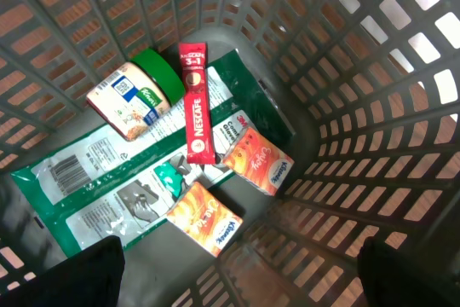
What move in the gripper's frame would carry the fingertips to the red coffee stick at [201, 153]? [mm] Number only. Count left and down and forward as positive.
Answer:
(44, 71, 223)
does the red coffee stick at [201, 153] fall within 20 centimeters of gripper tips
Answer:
No
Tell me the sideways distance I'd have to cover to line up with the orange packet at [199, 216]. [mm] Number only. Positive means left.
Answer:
43
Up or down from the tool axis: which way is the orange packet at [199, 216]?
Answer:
down
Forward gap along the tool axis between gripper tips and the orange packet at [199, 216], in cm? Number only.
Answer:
17.3
